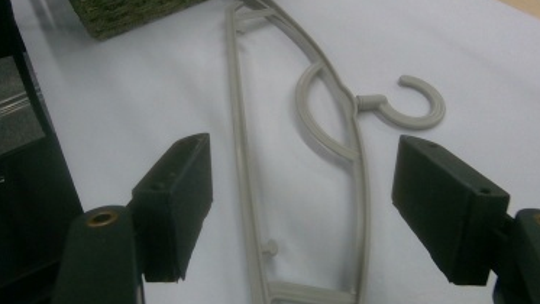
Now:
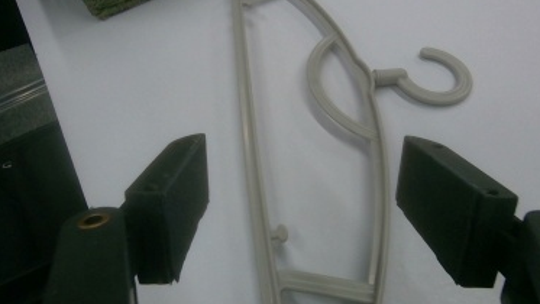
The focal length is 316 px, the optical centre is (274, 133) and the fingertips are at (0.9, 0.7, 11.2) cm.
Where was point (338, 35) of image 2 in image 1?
[324, 62]
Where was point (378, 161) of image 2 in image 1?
[360, 180]
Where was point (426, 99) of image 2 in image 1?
[404, 123]
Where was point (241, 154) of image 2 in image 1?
[233, 172]
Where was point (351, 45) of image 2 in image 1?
[336, 72]
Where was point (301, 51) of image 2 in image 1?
[290, 76]
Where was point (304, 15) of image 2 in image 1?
[293, 42]
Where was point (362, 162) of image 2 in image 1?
[346, 182]
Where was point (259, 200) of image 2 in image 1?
[251, 216]
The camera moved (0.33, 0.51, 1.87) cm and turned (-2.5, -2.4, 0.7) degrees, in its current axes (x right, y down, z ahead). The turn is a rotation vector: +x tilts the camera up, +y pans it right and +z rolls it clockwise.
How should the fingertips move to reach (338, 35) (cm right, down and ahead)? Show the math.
Match in image 1: (324, 62)
Lens distortion: small
Without the rotation = (324, 62) rotated by (2.5, 2.4, -0.7) degrees = (337, 46)
Shift in y = 46 - 35 = 11 px
Pixels from centre = 46 - 133 = -87 px
Depth = (focal length * move down - pixels from centre * move ahead) / shift = (316 * 0.51 - (-87) * 1.87) / 11 = (161.16 - (-162.69)) / 11 = 323.85 / 11 = 29.4 cm
Right of the camera = (x - centre x) * depth / focal length = (338 - 274) * 29.4 / 316 = 6.0 cm
Down from the camera = (y - centre y) * depth / focal length = (35 - 133) * 29.4 / 316 = -9.1 cm
Offset = (right, down, depth) - fingertips = (6.0, -9.1, 29.4) - (0.9, 0.7, 11.2) = (5.1, -9.8, 18.2) cm
Between the fingers? no
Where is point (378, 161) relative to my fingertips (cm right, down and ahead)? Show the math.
Match in image 1: (360, 180)
Lens distortion: small
Without the rotation = (360, 180) rotated by (2.5, 2.4, -0.7) degrees = (374, 165)
Shift in x = 374 - 378 = -4 px, too small to triangulate
Depth ~ 22.2 cm
Right of the camera = (x - centre x) * depth / focal length = (378 - 274) * 22.2 / 316 = 7.3 cm
Down from the camera = (y - centre y) * depth / focal length = (161 - 133) * 22.2 / 316 = 2.0 cm
Offset = (right, down, depth) - fingertips = (7.3, 2.0, 22.2) - (0.9, 0.7, 11.2) = (6.4, 1.3, 11.0) cm
Between the fingers? no
